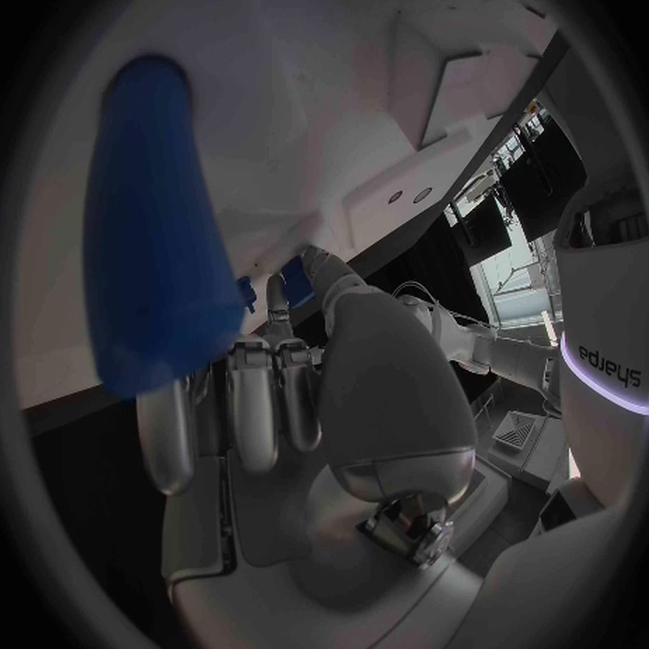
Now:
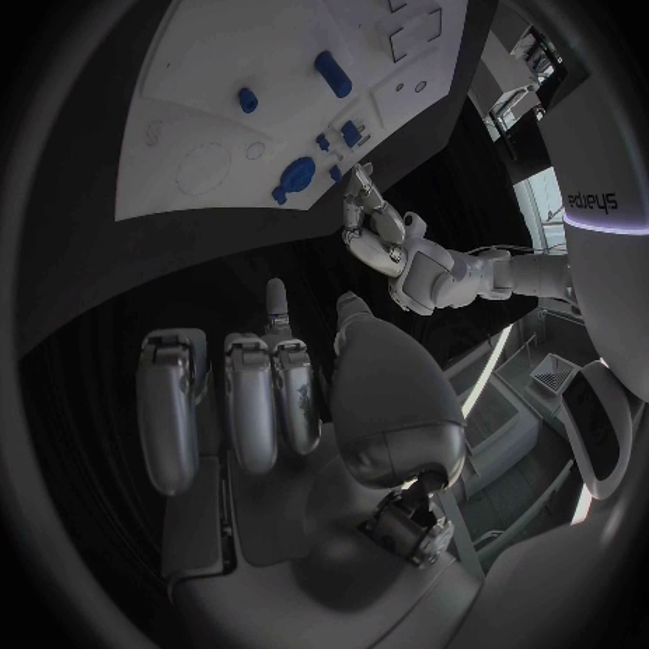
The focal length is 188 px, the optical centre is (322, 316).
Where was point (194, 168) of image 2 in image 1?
out of view
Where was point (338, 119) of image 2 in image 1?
[273, 256]
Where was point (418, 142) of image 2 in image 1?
[389, 249]
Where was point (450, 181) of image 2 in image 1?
[408, 269]
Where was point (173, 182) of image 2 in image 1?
out of view
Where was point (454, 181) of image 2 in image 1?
[413, 269]
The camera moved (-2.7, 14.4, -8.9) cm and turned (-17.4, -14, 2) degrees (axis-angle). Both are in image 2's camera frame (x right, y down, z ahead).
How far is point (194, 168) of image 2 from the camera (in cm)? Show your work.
Same point in image 1: out of view, so can't triangulate
Depth ≈ 14.1 cm
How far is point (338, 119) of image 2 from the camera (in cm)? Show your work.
Same point in image 1: (273, 256)
Lens distortion: too large to triangulate
Depth ≈ 19.7 cm
